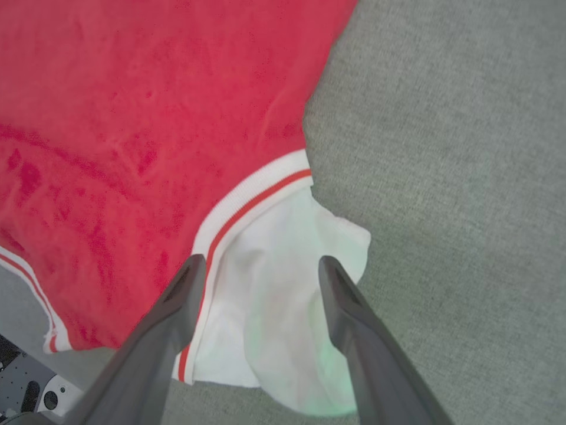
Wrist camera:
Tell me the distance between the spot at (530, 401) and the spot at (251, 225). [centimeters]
About 16.0 cm

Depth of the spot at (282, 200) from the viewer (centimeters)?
About 14.5 cm

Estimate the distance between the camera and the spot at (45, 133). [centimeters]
About 16.5 cm

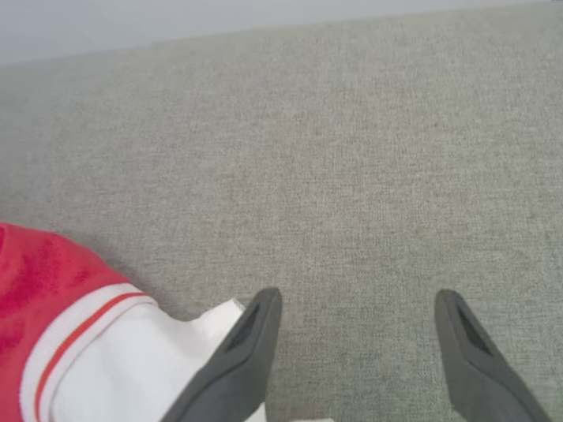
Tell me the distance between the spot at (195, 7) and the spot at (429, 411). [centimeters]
About 50.0 cm

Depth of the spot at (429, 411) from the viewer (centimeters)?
About 13.7 cm

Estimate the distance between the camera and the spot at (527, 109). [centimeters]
About 20.3 cm

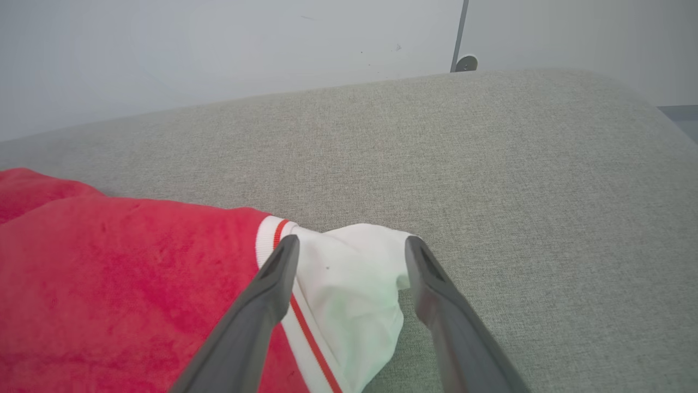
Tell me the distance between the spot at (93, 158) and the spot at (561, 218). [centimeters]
About 43.8 cm

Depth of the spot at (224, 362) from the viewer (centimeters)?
About 6.1 cm

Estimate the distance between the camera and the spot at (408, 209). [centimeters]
About 19.9 cm

